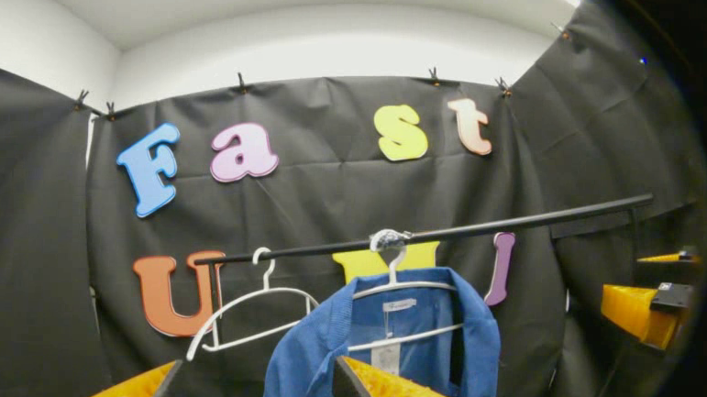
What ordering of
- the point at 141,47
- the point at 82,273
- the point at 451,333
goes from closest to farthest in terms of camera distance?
the point at 451,333 < the point at 82,273 < the point at 141,47

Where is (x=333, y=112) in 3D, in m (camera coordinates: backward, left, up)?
(-0.956, 0.051, 0.329)

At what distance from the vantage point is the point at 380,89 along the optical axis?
3.334ft

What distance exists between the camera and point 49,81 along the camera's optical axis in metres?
0.769

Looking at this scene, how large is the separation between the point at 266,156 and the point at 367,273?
491 millimetres

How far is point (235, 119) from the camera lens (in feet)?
2.898

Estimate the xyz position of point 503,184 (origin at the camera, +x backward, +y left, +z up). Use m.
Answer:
(-0.933, -0.534, 0.072)

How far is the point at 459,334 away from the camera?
402 mm

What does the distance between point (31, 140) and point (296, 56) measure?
1441 mm

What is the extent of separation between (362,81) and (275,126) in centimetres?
39.0

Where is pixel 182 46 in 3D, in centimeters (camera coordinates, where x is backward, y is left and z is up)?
(-144.1, 97.4, 119.1)

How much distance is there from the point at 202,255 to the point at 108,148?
58.0 cm

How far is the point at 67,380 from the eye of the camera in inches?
13.54

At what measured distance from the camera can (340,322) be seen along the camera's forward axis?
1.126 feet

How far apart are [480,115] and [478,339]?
0.914 m

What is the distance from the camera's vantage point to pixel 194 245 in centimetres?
73.9

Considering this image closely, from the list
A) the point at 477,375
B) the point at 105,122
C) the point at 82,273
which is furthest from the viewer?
the point at 105,122

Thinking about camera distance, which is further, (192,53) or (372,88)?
(192,53)

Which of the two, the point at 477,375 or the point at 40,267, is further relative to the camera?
the point at 40,267

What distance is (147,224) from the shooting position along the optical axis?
0.721 m

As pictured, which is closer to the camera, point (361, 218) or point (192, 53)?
point (361, 218)

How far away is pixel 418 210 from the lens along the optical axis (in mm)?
906

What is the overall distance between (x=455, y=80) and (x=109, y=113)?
134.2 centimetres
